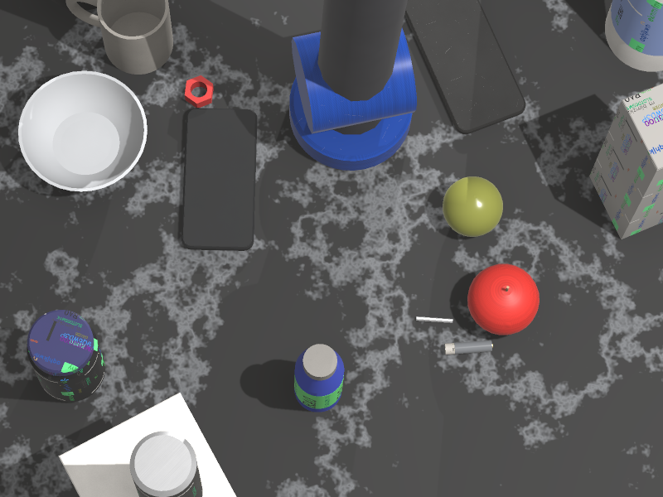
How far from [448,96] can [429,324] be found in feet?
0.743

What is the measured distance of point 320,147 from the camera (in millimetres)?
1959

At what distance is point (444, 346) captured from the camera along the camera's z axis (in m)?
1.932

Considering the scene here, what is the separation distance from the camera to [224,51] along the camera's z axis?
6.635ft

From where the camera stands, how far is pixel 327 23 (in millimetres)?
1727

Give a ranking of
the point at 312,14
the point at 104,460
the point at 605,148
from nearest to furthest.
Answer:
1. the point at 104,460
2. the point at 605,148
3. the point at 312,14

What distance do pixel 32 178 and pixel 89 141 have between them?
0.213ft

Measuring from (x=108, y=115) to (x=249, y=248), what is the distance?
18.9 centimetres

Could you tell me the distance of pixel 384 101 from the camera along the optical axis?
6.168 feet

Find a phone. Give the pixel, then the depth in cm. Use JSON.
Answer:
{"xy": [220, 179], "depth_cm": 197.5}

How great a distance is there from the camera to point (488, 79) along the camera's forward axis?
201.1 cm

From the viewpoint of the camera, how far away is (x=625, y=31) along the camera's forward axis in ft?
6.476

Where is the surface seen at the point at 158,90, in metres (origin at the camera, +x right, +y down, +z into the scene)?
(-0.167, -0.153, 2.009)

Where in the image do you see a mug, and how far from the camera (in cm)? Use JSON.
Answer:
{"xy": [132, 31], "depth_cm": 202.2}

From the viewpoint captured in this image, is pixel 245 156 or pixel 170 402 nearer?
pixel 170 402

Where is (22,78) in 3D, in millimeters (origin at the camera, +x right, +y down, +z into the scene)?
(-298, -165, 2010)

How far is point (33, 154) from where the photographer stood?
196.2cm

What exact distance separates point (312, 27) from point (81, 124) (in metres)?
0.244

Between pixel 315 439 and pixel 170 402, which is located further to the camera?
pixel 315 439
